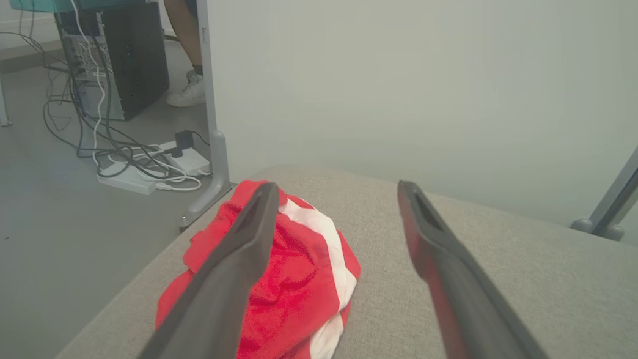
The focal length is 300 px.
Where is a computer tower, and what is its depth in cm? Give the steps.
Pixel: (124, 26)
Edge pixels: (107, 8), (122, 119)
Size in the image = sqrt((122 - 107)^2 + (119 - 8)^2) = 112 px
Real size: about 46.7 cm
Depth = focal length * real size / size in the image = 300 * 46.7 / 112 = 125.1 cm
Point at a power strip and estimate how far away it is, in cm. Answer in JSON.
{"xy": [192, 162], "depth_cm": 113.4}
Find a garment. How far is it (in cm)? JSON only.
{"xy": [296, 317], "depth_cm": 23.2}
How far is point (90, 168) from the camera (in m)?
1.058
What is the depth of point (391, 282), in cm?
30.2
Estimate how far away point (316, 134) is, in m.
0.772
